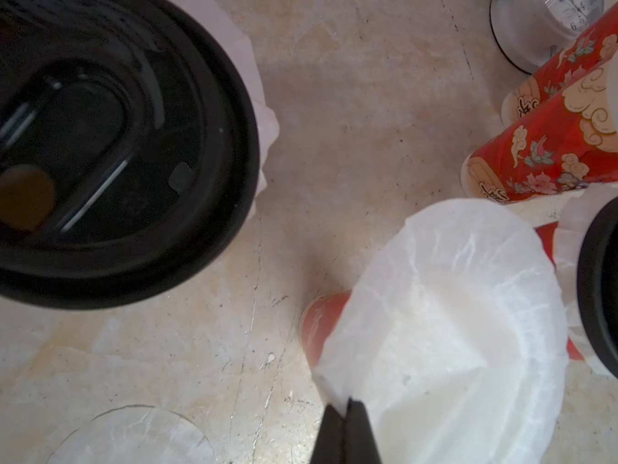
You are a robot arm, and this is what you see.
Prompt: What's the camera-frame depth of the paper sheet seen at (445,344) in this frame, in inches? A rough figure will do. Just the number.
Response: 4

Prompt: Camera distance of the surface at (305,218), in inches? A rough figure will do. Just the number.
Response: 11

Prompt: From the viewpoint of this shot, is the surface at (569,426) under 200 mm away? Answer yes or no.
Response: no

